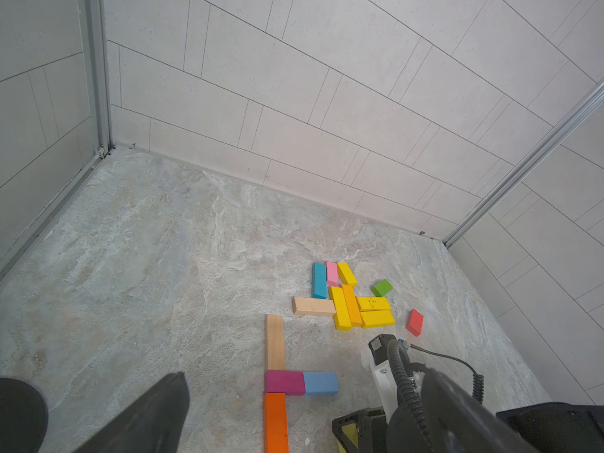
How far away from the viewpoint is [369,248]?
28.10 inches

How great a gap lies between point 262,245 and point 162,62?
0.408m

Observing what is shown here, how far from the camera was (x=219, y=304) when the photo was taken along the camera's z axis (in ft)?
1.355

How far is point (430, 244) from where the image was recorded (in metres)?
0.899

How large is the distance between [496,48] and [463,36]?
0.319ft

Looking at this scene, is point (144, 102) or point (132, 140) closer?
point (144, 102)

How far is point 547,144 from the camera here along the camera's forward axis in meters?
0.778

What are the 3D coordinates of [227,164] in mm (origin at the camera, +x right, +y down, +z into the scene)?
(-201, -154, 695)

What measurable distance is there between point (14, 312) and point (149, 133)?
1.434 feet

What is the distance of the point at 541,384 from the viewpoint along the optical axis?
668 mm

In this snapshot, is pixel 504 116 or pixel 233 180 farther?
pixel 504 116

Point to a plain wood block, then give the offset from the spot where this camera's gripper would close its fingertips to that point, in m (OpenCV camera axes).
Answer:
[276, 341], offset (-0.043, 0.118, 0.305)

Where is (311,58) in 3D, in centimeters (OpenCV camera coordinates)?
(2.1, -34.4, 57.1)

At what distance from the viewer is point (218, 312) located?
404 mm

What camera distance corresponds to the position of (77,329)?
12.47 inches

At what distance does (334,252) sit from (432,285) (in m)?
0.319

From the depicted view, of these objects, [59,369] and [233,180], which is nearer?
[59,369]

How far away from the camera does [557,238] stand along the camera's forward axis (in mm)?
715
